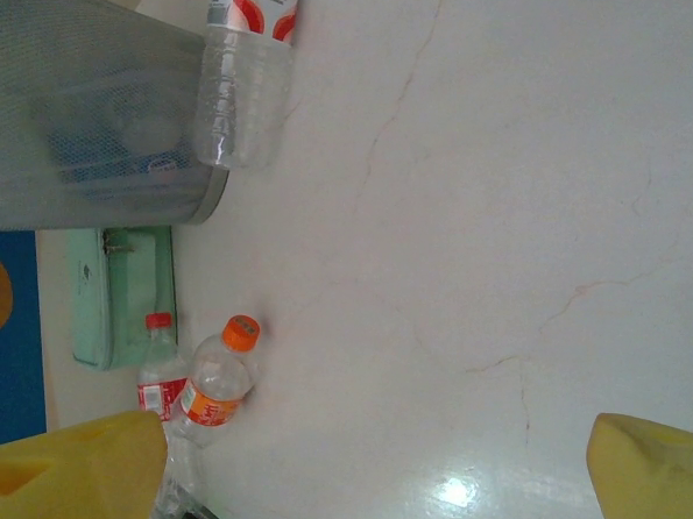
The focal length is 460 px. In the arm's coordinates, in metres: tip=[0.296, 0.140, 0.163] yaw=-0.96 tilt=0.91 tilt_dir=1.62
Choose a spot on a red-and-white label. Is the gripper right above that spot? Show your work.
Red-and-white label: pixel (247, 12)
Where the gripper would land: (633, 343)
Error right in the image ≈ -0.250 m
Error up in the image ≈ 0.218 m
Image right, in the arm's axes = (cos(yaw), sin(yaw)) = (cos(-0.96), sin(-0.96)) = (0.574, -0.819)
Image up, in the arm's axes = (-sin(yaw), cos(yaw)) = (0.819, 0.574)
Move = error right · image right + error up · image up = -0.250 · (0.574, -0.819) + 0.218 · (0.819, 0.574) = (0.035, 0.330) m
New position = tip + move = (0.296, 0.140) + (0.035, 0.330) = (0.331, 0.470) m
Length of the move = √(0.035² + 0.330²) = 0.332 m
Lined up (within 0.02 m)? 0.332 ≥ 0.02, so no
